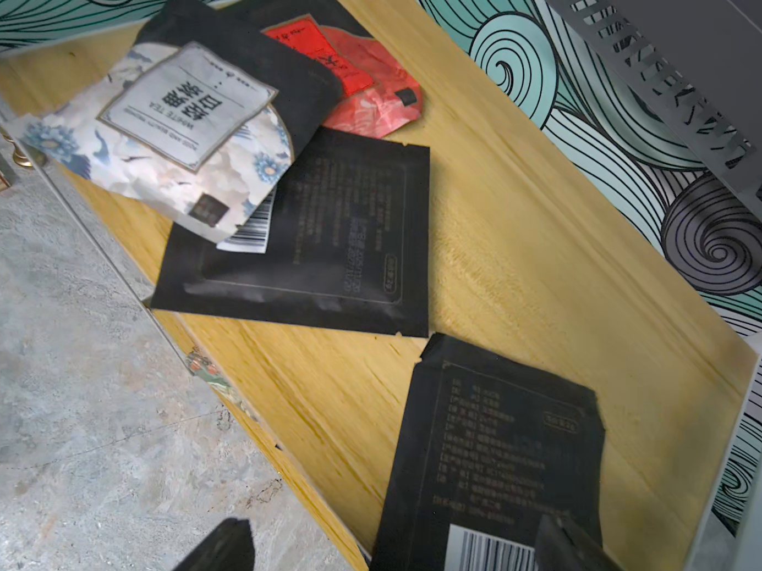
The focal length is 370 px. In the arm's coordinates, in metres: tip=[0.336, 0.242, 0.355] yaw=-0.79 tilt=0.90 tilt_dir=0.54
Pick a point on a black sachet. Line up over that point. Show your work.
Black sachet: pixel (491, 486)
Spot straight below the gripper: (372, 529)
Offset right in the image ~ 0.042 m
Offset up in the image ~ 0.012 m
Image right, in the arm's axes = (cos(yaw), sin(yaw)) = (cos(-0.79), sin(-0.79)) = (0.704, -0.710)
Image up, in the arm's axes = (-sin(yaw), cos(yaw)) = (0.710, 0.704)
Move = offset right * image right + offset up * image up = 0.042 * (0.704, -0.710) + 0.012 * (0.710, 0.704) = (0.038, -0.021) m
New position = tip + move = (0.336, 0.242) + (0.038, -0.021) = (0.374, 0.221) m
Distance to move = sqrt(0.038**2 + (-0.021)**2) = 0.043 m
Lined up already (within 0.02 m)? 0.043 >= 0.02, so no
